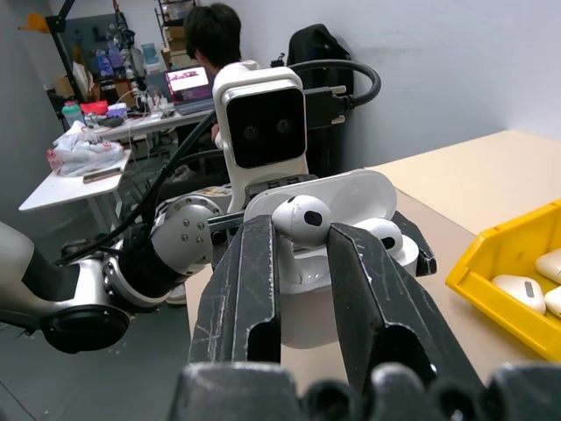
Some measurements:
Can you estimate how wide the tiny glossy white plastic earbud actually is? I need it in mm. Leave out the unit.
16
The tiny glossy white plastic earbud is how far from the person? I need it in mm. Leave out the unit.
1302
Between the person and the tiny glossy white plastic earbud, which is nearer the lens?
tiny glossy white plastic earbud
